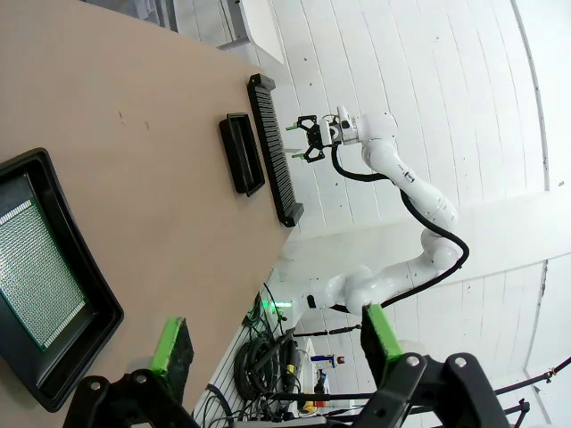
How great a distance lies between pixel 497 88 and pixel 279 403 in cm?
221.3

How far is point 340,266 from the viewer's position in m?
2.218

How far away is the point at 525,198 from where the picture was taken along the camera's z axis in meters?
1.778

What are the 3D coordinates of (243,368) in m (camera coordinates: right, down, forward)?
(-0.116, 0.425, 0.842)

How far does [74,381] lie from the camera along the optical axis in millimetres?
217

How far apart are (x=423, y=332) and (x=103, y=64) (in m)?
2.621

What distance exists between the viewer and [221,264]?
0.592 m

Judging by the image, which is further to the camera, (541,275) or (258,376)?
(541,275)

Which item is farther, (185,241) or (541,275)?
(541,275)

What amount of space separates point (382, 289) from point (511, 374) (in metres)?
2.414

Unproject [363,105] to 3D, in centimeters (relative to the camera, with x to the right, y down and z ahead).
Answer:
(52.5, -74.6, 200.5)

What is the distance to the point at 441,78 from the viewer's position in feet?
5.945

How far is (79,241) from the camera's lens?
10.18 inches

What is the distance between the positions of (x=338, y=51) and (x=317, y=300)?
1.642 meters

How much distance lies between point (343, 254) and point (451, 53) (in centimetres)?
157.4

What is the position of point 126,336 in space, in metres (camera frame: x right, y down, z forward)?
(-0.183, 0.137, 0.327)

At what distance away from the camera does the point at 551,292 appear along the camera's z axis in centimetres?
189.6

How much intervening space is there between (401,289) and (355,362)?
181.4 cm

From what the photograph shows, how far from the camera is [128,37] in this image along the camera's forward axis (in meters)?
0.390

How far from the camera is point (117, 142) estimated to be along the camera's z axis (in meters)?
0.364

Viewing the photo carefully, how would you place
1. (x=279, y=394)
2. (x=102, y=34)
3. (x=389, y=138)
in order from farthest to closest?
(x=389, y=138)
(x=279, y=394)
(x=102, y=34)

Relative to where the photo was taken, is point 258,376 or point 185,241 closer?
point 185,241

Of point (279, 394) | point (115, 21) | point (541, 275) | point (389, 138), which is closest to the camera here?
point (115, 21)
